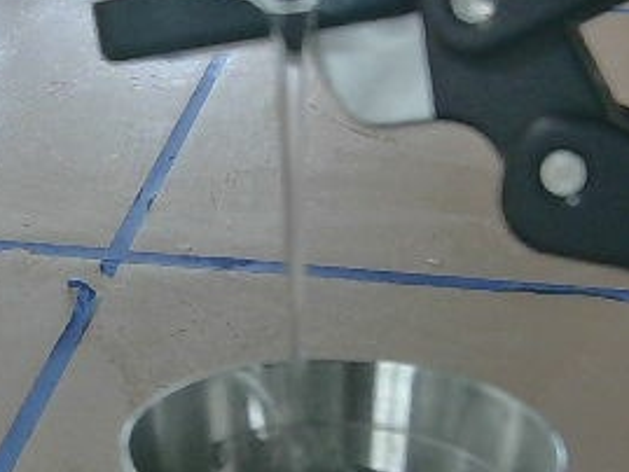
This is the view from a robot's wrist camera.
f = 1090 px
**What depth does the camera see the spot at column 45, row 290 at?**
53.7 centimetres

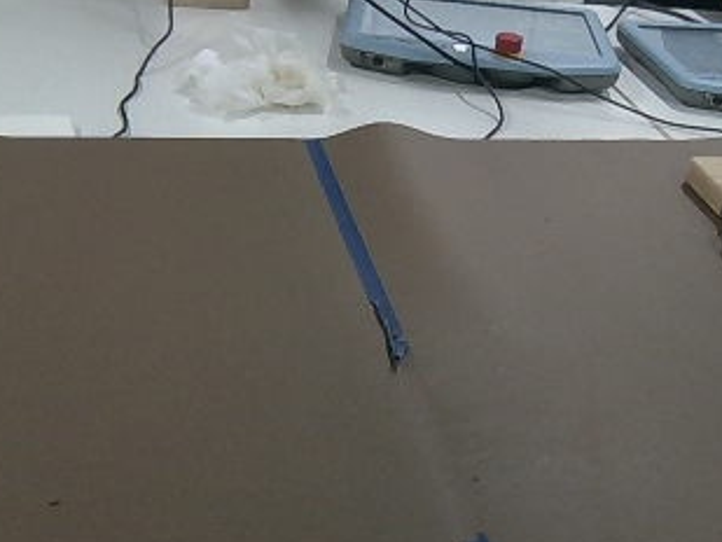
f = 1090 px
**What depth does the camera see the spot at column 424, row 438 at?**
45.0 centimetres

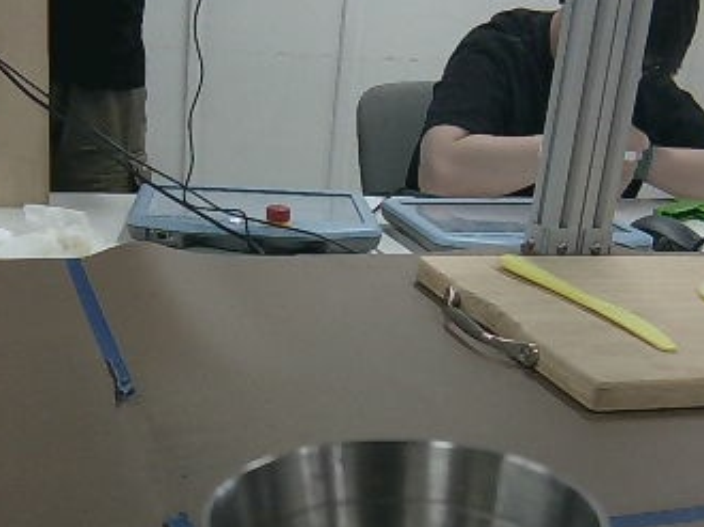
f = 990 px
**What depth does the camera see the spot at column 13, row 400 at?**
46.5 centimetres

